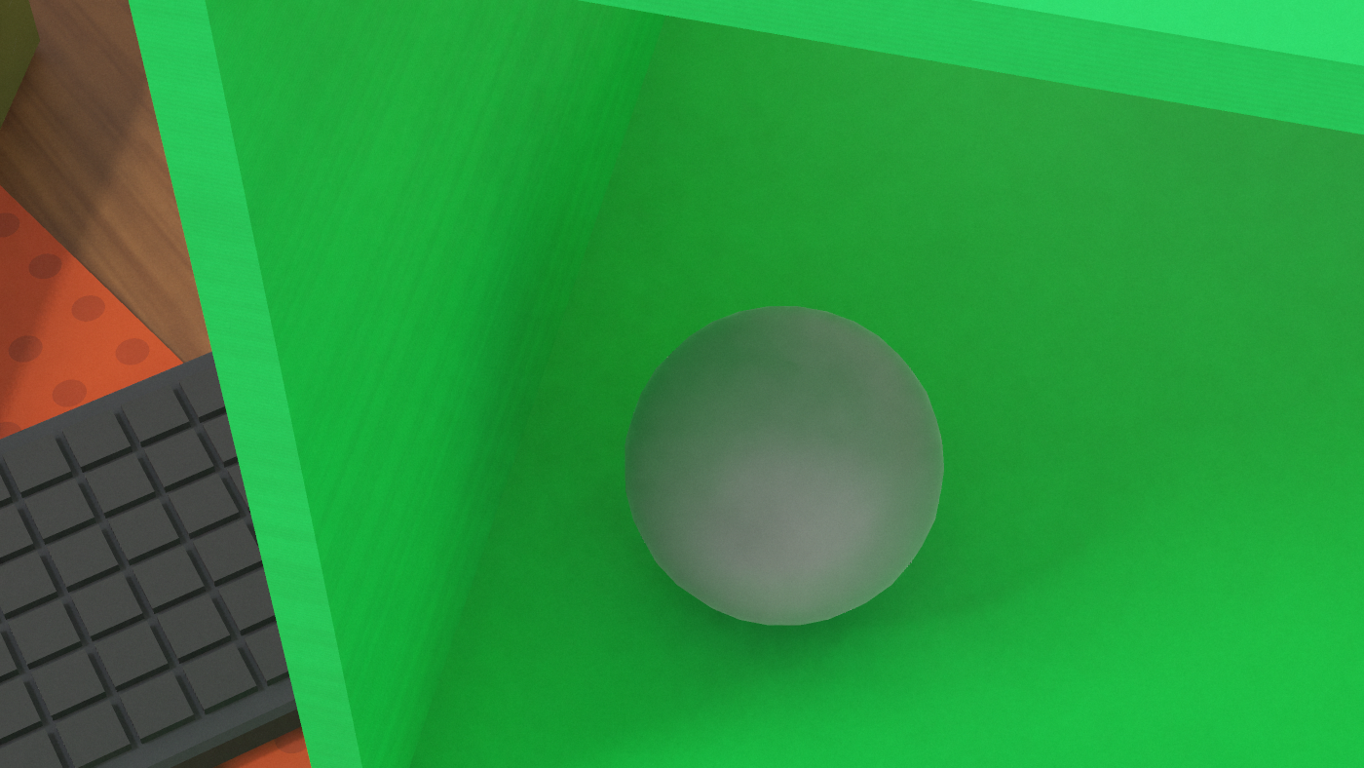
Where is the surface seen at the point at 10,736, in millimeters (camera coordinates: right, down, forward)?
(-187, 98, 702)

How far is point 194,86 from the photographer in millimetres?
215

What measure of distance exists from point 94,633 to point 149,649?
1.7 cm

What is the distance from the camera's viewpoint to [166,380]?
2.557 ft

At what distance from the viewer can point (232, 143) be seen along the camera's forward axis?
22.0 centimetres

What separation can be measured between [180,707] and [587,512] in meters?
0.376

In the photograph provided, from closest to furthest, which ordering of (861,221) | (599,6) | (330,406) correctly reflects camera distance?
(330,406), (599,6), (861,221)

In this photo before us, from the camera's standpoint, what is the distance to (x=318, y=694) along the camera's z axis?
0.297m

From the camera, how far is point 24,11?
0.869 meters

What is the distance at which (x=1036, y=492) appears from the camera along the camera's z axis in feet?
1.189

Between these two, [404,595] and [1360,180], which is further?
[1360,180]

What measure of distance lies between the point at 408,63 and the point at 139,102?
0.627 metres

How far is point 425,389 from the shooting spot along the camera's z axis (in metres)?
0.305

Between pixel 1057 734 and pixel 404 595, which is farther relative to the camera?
pixel 1057 734

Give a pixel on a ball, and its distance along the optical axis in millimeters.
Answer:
[783,465], 318 millimeters

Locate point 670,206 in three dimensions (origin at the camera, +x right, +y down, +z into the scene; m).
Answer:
(-0.002, -0.028, 0.395)

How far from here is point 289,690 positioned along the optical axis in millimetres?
713

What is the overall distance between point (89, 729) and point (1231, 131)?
1.357ft
